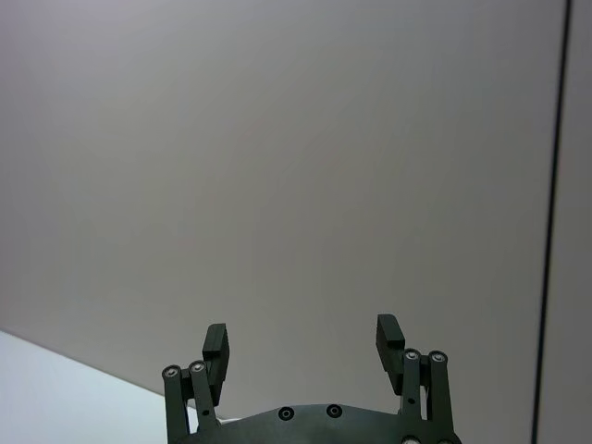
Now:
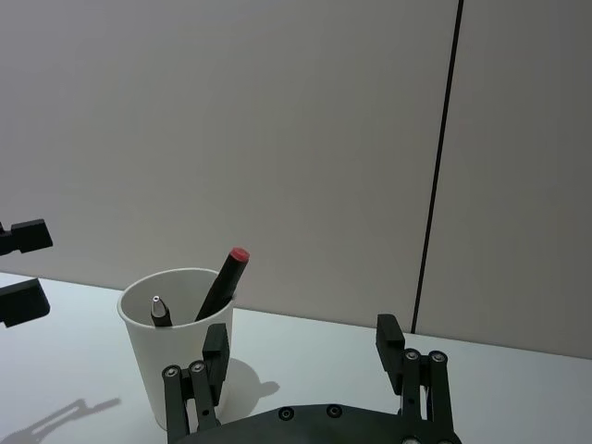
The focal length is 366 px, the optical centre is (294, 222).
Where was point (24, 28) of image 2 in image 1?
[151, 171]
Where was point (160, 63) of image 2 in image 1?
[250, 201]
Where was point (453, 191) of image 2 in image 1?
[572, 362]
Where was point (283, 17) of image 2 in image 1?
[364, 164]
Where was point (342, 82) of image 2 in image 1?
[425, 228]
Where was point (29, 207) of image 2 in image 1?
[132, 315]
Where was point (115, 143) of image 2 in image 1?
[206, 268]
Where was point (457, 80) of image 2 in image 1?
[564, 233]
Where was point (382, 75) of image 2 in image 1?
[470, 223]
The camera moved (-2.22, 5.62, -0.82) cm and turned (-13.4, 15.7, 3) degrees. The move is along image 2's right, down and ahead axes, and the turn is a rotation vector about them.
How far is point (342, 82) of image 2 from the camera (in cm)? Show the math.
Same point in image 1: (425, 228)
Lens distortion: small
Corrected for the turn = (425, 228) rotated by (13.4, -15.7, -3) degrees = (319, 139)
Disparity in y = 139 - 82 = 57 px
Pixels from centre = 139 - 222 = -83 px
Depth = (focal length · move down - pixels from centre · move ahead) / disparity = (366 · 5.62 - (-83) · (-0.82)) / 57 = (2056.92 - 68.06) / 57 = 1988.86 / 57 = 34.9 cm
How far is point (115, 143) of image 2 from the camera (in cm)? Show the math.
Same point in image 1: (206, 268)
Lens distortion: small
Corrected for the turn = (206, 268) rotated by (13.4, -15.7, -3) degrees = (90, 190)
Disparity in y = 190 - 143 = 47 px
Pixels from centre = 190 - 222 = -32 px
Depth = (focal length · move down - pixels from centre · move ahead) / disparity = (366 · 5.62 - (-32) · (-0.82)) / 47 = (2056.92 - 26.24) / 47 = 2030.68 / 47 = 43.2 cm
